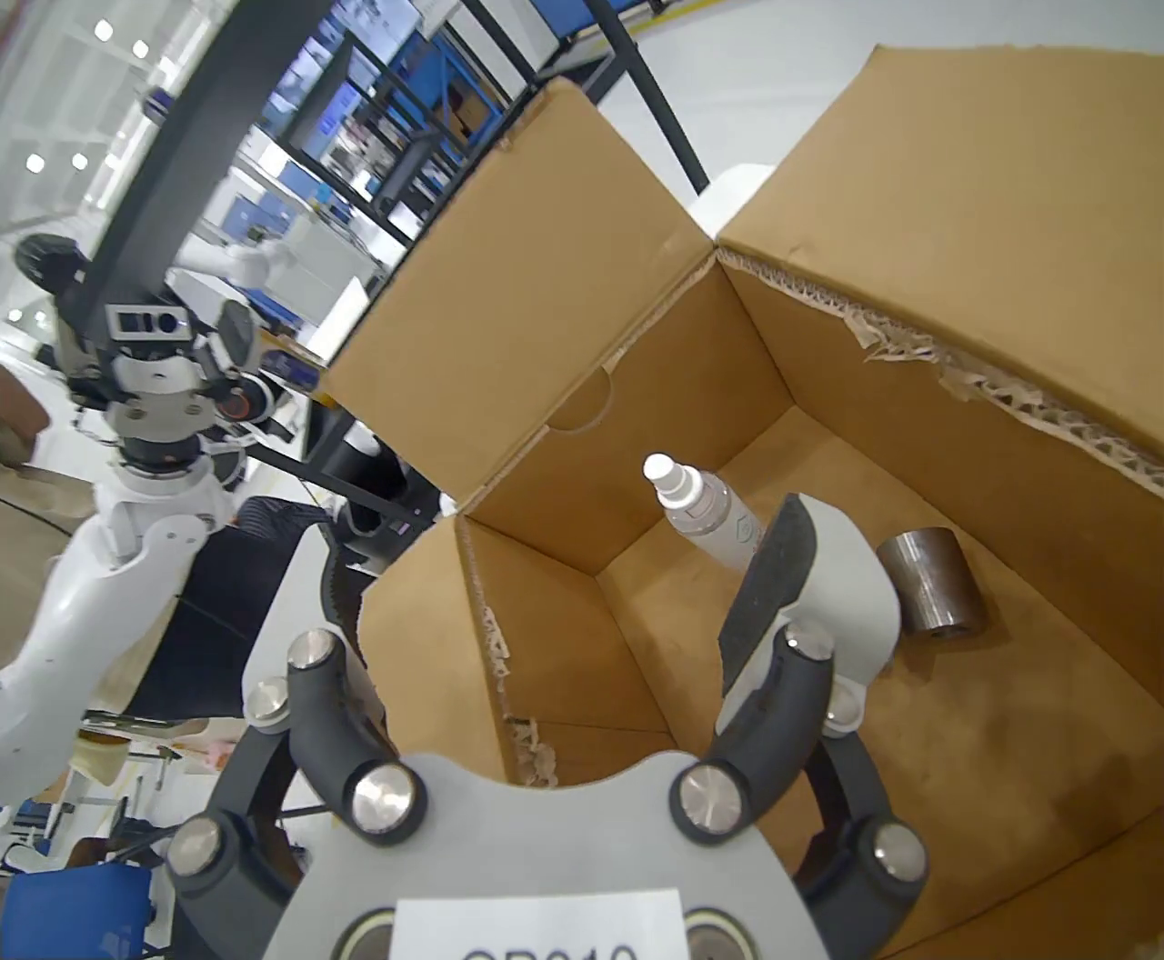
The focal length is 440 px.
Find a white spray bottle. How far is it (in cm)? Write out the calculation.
Location: (699, 509)
Edge pixels: (681, 534), (721, 480)
Size in pixels = √((721 − 681)² + (534 − 480)²) = 67 px
Actual size ≈ 3.8 cm
Depth = focal length × actual size / size in pixels = 440 × 3.8 / 67 = 25.0 cm
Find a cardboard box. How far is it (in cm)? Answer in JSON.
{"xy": [954, 228], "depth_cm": 15.5}
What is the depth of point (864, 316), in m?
0.177
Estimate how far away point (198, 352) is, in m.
0.342
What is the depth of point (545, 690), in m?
0.231
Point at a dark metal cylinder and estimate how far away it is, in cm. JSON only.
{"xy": [931, 582], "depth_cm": 21.7}
